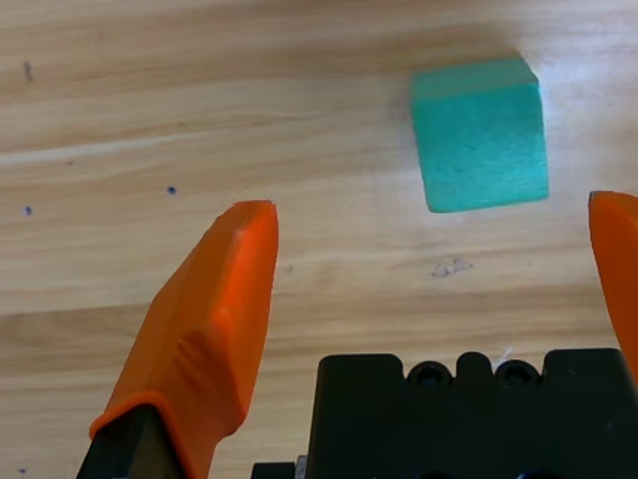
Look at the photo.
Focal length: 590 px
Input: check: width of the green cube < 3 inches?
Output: Yep.
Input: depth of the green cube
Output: 7.1 inches.
